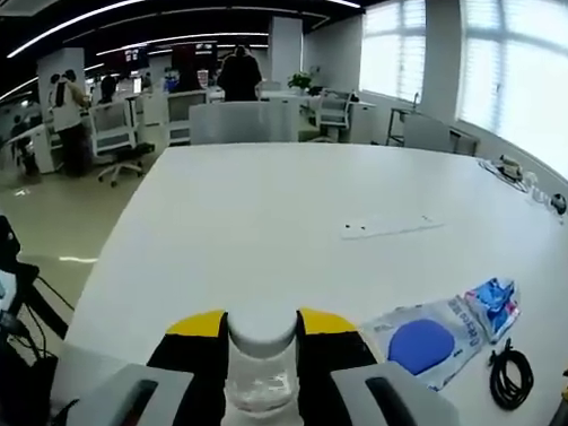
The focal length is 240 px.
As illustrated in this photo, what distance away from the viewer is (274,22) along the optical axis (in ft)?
14.034

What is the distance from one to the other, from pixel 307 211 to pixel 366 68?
438.1 centimetres

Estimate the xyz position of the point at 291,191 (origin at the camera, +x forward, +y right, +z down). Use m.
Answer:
(0.577, 0.019, -0.052)

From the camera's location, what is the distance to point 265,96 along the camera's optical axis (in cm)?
278.6

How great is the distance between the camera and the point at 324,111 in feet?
10.028

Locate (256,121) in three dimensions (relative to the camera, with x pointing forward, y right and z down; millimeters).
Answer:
(948, -109, -385)

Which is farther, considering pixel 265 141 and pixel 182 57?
pixel 182 57

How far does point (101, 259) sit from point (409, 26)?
412.0cm

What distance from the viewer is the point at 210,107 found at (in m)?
0.879

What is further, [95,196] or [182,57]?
[182,57]

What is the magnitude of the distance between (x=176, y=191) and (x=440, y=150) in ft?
5.357

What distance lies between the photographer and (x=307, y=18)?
443.6 centimetres

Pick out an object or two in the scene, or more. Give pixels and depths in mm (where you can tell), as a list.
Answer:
- white table (267, 220): 466 mm
- blue packet (494, 304)
- clear cup (263, 373)
- pouch (427, 341): 235 mm
- coiled black cable (509, 373)

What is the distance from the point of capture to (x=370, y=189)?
61.9cm

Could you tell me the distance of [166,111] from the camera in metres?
1.775

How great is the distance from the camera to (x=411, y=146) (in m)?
1.365

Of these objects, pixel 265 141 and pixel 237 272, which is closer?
pixel 237 272

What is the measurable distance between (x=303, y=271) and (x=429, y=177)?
67.5 cm
